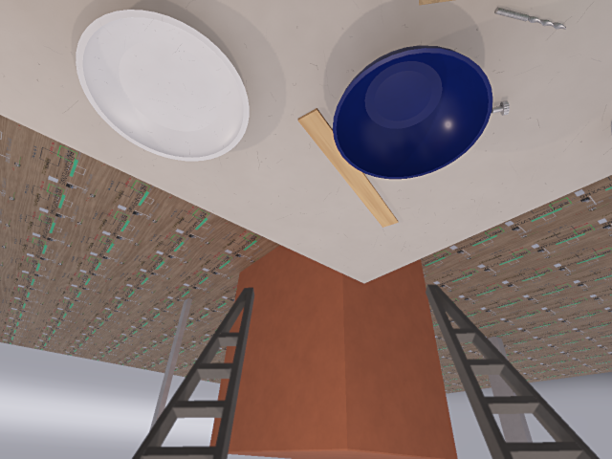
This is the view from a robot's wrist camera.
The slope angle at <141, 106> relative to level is 1°.
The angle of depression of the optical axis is 36°.
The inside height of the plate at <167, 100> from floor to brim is 0.5 inches.
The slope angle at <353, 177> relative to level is 0°.
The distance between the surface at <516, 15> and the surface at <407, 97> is 3.5 inches.
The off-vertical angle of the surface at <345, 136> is 25°.
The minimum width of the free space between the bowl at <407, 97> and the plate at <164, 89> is 3.0 inches.
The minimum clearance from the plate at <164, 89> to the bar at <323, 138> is 1.8 inches.
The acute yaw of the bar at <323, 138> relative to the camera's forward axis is 35°.
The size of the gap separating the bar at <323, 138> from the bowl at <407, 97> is 1.0 inches.
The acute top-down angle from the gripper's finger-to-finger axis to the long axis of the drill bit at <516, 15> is 12°.
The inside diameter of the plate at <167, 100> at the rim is 5.2 inches.
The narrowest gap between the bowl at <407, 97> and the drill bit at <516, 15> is 1.4 inches.
